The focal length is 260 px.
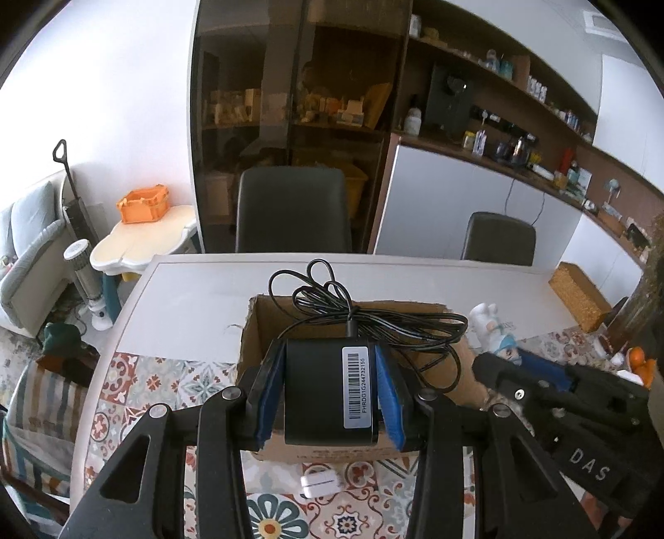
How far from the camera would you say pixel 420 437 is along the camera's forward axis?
6.5 centimetres

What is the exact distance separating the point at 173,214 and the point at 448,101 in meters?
1.64

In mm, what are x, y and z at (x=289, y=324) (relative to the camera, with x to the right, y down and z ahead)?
(-46, 48, 286)

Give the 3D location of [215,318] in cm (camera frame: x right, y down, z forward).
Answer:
(-20.5, 6.7, 42.5)

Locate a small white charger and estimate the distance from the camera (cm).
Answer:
[322, 484], 20.8 cm

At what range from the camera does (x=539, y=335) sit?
46.3cm

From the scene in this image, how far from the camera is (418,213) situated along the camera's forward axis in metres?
1.05

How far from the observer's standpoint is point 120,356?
1.050 feet

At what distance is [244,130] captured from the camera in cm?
89.4

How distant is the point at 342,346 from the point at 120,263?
4.024ft

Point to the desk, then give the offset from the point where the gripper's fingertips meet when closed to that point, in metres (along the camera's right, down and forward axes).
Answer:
[198, 298], offset (-0.257, -0.002, 0.326)

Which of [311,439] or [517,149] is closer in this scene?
[311,439]

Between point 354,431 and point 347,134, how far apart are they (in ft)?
3.73

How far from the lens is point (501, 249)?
2.277ft

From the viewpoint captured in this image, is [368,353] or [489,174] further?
[489,174]

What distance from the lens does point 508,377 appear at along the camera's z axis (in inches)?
3.92

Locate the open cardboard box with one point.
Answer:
(257, 327)

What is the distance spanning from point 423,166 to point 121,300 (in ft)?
5.53

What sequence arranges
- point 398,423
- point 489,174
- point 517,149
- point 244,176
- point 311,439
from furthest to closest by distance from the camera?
point 517,149 → point 489,174 → point 244,176 → point 311,439 → point 398,423

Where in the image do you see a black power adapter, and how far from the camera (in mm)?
(319, 389), 103 mm

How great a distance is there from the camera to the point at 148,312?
0.41 metres
